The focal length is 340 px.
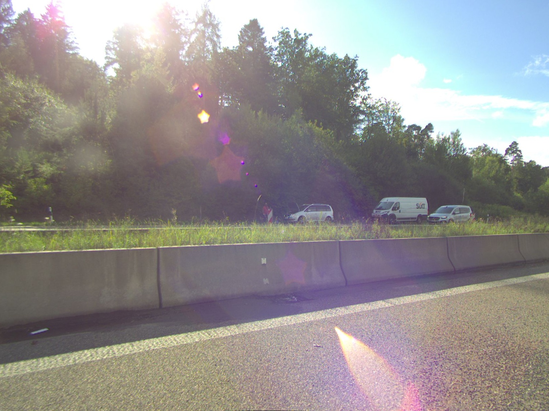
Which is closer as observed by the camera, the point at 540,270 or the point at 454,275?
the point at 454,275

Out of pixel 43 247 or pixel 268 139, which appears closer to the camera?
pixel 43 247

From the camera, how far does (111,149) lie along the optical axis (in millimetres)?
25326

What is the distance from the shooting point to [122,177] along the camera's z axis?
83.9 ft

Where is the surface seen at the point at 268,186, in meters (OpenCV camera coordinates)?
(-0.53, -1.65, 30.44)

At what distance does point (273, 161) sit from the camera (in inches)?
1119

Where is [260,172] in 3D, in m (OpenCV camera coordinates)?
(-1.36, -3.10, 32.83)

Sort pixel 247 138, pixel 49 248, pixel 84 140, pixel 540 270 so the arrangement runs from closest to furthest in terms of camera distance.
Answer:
pixel 49 248, pixel 540 270, pixel 84 140, pixel 247 138

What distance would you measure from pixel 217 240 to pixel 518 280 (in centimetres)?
636

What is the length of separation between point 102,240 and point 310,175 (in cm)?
3067

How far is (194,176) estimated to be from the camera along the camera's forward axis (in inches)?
1107

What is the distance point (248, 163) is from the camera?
29.2 meters

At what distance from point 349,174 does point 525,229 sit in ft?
76.3

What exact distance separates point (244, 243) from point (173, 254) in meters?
1.19

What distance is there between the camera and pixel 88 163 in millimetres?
25865

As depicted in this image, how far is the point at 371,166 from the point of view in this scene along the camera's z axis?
37.8 metres

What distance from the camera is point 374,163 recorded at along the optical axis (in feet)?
125

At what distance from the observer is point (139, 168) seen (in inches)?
989

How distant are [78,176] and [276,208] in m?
16.4

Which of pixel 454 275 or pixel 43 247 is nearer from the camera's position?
pixel 43 247

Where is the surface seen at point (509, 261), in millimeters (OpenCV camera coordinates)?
(6737, 1559, 9757)

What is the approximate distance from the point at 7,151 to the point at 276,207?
22736 mm

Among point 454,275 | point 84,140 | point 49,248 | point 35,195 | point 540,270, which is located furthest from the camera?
point 84,140
